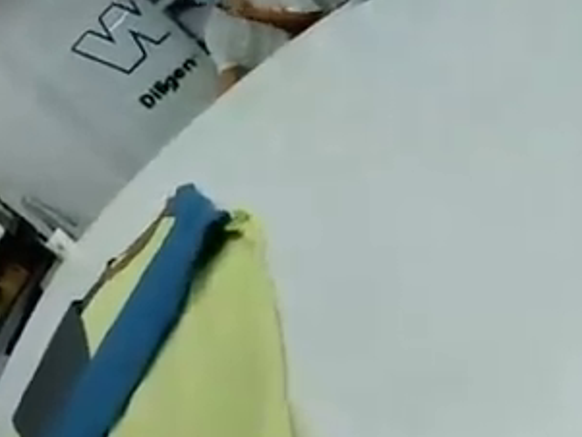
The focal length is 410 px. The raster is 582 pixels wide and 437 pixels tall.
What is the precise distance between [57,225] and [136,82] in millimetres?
1153

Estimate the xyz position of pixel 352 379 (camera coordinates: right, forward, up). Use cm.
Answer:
(2.3, 13.9, -5.7)

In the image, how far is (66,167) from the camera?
8.494 feet

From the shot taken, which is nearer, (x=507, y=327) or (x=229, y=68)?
(x=507, y=327)

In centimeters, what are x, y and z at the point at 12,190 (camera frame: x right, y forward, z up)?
(-198.9, 251.5, 33.9)

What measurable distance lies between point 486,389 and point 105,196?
2.97 meters

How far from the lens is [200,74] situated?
2721mm

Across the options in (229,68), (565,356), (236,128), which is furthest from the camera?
(229,68)

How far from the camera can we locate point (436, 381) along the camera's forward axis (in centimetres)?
11.7

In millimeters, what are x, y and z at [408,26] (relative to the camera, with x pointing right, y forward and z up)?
(152, 474, 256)

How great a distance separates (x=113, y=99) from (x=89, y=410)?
9.321ft

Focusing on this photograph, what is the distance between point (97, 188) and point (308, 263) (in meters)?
2.85

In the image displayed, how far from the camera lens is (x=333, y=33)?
769 mm

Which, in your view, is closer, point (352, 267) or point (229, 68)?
point (352, 267)

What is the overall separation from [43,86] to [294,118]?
2.72 metres

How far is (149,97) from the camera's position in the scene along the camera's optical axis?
2720 mm

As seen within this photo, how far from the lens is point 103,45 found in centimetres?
249.2

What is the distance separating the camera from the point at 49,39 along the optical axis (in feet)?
7.74

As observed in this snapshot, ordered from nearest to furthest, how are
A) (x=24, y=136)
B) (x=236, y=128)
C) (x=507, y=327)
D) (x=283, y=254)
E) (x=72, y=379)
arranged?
1. (x=507, y=327)
2. (x=283, y=254)
3. (x=72, y=379)
4. (x=236, y=128)
5. (x=24, y=136)

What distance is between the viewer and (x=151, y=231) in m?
0.46

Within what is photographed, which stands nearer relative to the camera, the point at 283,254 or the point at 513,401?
the point at 513,401

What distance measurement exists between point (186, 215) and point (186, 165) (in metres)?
0.35

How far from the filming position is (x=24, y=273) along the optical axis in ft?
7.76
